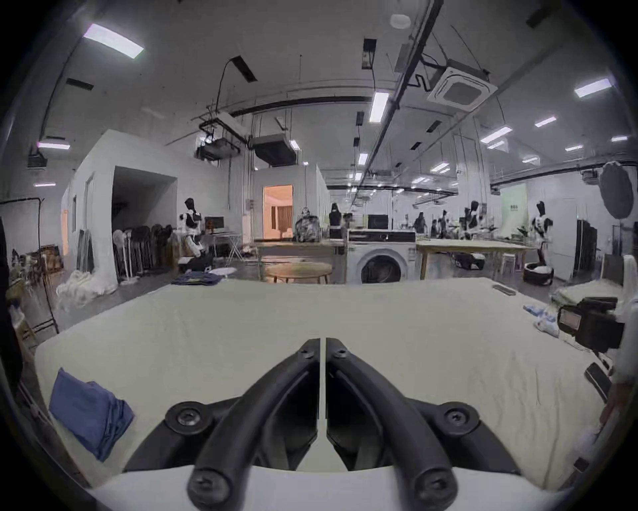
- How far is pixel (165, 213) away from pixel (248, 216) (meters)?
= 2.83
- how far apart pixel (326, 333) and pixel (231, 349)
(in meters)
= 0.28
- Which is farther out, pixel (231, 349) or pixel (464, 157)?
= pixel (464, 157)
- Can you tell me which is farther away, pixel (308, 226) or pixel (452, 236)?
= pixel (452, 236)
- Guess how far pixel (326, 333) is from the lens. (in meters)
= 0.54
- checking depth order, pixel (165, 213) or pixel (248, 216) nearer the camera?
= pixel (165, 213)
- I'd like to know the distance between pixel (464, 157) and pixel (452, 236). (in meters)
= 2.90
